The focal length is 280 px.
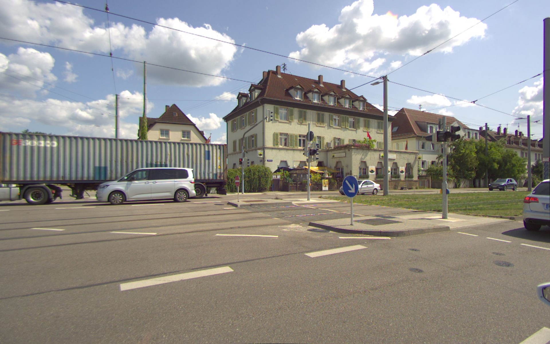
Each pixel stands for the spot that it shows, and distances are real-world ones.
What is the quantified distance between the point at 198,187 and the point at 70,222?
25.0ft

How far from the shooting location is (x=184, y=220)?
910 centimetres

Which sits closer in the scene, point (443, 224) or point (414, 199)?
point (443, 224)

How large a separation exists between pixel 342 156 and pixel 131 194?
25.7 m

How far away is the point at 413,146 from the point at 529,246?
44.8 meters

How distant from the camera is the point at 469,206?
1296 centimetres

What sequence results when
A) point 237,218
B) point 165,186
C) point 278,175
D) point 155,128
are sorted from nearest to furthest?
point 237,218, point 165,186, point 278,175, point 155,128

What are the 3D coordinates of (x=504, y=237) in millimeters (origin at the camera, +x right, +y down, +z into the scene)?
(5706, 1526, 7079)

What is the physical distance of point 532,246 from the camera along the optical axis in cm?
615

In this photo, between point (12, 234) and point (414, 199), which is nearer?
point (12, 234)

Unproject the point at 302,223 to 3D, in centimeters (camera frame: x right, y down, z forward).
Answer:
(75, 144, 856)

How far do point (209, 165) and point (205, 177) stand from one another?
80 cm

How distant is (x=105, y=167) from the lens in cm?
1663

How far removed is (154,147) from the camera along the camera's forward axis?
18.0 m

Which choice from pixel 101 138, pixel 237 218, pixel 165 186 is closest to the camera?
pixel 237 218

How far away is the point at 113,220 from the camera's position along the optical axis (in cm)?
933

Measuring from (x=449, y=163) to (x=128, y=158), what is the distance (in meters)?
47.4

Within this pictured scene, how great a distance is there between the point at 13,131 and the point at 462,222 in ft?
68.0

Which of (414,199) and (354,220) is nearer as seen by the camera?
(354,220)

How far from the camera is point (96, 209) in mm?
11599

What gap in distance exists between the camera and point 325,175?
32334 mm

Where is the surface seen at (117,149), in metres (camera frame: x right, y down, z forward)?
(-9.61, -1.42, 16.98)

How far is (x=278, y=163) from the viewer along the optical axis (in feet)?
112
